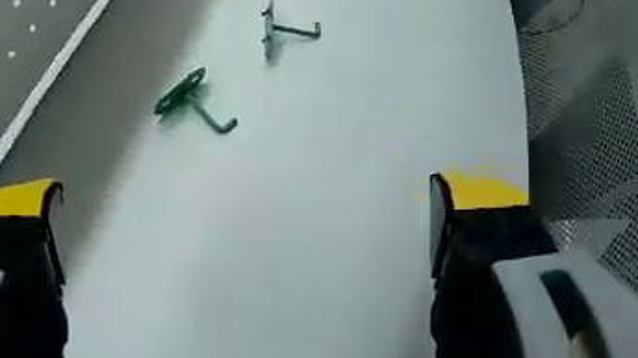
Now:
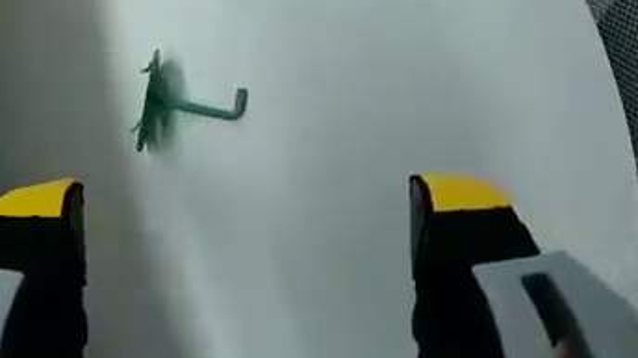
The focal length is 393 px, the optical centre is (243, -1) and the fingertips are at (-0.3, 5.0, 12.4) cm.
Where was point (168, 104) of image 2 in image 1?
[189, 99]
